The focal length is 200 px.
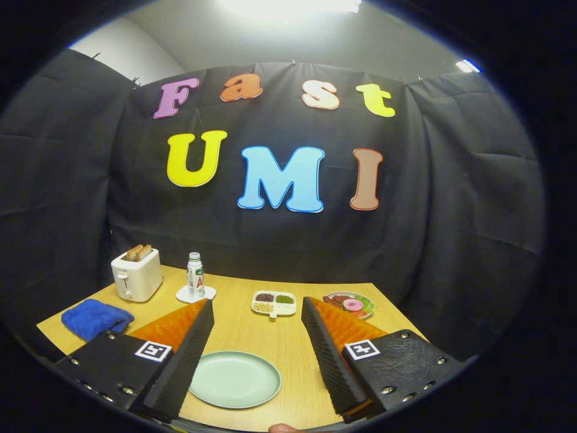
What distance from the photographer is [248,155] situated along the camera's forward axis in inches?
32.87

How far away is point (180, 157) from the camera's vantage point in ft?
2.749

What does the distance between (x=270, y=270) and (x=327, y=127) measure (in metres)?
0.805

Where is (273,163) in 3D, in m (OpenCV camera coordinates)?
(-0.061, -0.268, 0.837)

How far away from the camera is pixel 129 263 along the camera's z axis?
480mm

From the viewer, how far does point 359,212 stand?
0.858m

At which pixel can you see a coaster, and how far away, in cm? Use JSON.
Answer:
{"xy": [208, 293], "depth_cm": 65.3}

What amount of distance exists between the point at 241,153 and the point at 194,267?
1.952 feet

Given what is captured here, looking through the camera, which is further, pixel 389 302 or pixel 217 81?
pixel 217 81

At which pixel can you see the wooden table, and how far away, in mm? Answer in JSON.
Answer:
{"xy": [238, 331], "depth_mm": 471}

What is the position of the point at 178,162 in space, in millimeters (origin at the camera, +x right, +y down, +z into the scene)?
(-537, -319, 839)

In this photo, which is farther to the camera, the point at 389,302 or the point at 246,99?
the point at 246,99

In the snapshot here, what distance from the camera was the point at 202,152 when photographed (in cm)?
83.6

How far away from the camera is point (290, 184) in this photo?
33.22 inches

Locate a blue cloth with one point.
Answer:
[97, 318]

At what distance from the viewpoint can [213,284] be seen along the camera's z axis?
0.762 meters

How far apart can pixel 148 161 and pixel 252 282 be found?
91.3cm

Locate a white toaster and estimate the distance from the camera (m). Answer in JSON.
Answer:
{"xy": [137, 275], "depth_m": 0.471}

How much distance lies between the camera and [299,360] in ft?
1.214

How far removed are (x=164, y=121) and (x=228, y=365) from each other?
4.155ft
